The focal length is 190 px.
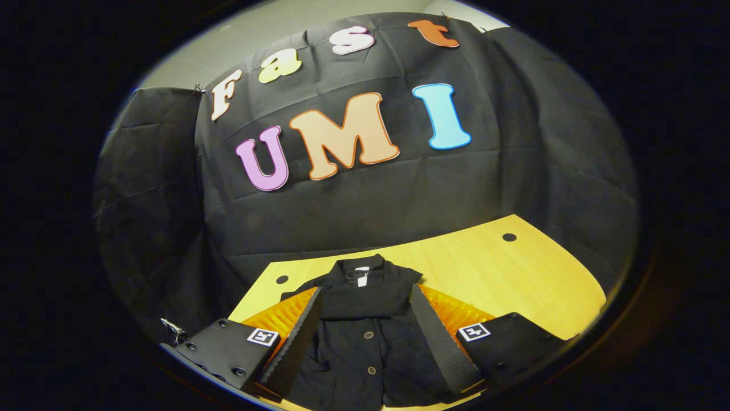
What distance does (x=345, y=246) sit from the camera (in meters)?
0.807

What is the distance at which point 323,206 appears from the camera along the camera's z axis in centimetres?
74.6

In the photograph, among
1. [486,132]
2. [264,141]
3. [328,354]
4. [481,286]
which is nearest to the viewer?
[328,354]

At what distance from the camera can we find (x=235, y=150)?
66.3 cm

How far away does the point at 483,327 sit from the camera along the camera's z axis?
6.5 centimetres

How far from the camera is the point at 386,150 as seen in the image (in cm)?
63.0

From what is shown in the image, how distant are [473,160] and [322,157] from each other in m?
0.574

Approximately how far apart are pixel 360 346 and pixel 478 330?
35.4 centimetres

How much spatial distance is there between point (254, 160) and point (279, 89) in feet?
1.230

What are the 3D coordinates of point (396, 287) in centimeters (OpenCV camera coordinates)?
(9.4, 18.8, 45.8)

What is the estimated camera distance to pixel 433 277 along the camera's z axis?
487 mm

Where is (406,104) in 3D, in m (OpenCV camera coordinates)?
(0.165, -0.486, 0.542)

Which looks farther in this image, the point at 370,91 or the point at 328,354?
the point at 370,91

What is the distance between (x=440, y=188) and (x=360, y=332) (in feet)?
1.973

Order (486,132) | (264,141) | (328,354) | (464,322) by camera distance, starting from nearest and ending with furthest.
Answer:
1. (464,322)
2. (328,354)
3. (486,132)
4. (264,141)

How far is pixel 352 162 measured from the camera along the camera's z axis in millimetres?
660

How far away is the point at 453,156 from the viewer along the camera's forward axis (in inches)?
23.52

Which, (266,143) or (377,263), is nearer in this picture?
(377,263)

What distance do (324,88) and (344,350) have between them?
3.041 ft

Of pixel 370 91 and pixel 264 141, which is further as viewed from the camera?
pixel 264 141

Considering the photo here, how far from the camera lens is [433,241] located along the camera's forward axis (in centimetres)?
65.7

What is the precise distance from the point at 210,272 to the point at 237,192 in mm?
510

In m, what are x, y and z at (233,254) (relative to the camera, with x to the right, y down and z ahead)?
(-0.734, 0.202, 0.892)
